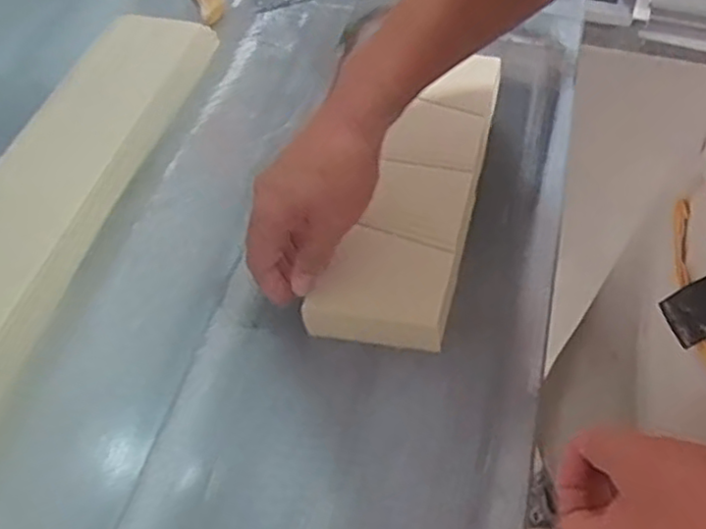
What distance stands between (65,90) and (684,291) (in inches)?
23.23

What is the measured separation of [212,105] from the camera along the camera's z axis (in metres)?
0.764

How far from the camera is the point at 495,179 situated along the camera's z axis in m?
0.655

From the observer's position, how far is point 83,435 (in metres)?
0.561

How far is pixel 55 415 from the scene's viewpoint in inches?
22.24

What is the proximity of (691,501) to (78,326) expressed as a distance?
477mm

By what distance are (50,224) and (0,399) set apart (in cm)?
16.4

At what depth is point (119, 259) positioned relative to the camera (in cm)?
65.0

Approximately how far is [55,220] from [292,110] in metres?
0.262

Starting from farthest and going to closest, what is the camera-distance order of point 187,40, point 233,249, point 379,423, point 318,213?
point 187,40, point 233,249, point 379,423, point 318,213

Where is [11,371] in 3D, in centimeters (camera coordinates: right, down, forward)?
(-26.5, 8.1, 57.6)

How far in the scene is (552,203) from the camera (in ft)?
2.106

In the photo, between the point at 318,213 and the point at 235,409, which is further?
the point at 235,409

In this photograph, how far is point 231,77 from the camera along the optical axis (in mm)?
788

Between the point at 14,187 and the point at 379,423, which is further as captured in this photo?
the point at 14,187

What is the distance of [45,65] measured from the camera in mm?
874

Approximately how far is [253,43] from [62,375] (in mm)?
437

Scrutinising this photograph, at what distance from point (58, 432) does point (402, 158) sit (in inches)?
13.54

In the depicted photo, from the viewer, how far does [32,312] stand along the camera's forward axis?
24.06 inches

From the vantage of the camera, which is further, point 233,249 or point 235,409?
point 233,249

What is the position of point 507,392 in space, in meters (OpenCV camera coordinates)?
(0.120, 0.097, 0.543)

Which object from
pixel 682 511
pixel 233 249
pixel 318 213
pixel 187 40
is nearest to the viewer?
pixel 682 511

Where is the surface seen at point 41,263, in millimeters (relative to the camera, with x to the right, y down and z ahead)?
(-270, -3, 633)
